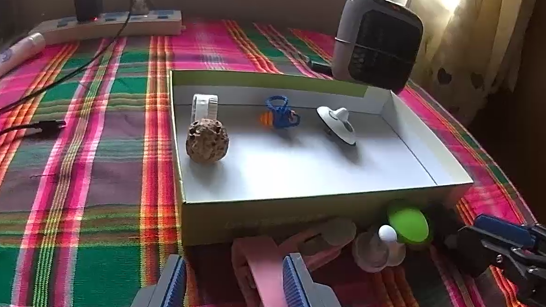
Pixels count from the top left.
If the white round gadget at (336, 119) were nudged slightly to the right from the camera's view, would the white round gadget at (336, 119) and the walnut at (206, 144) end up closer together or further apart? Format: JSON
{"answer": "further apart"}
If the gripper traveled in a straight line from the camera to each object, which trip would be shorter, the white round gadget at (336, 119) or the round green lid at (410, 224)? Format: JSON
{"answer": "the round green lid"}
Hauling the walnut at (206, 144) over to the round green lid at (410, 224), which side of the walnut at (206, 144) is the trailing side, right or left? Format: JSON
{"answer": "left"}
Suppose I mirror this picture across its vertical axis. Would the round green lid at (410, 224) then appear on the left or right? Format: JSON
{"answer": "left"}
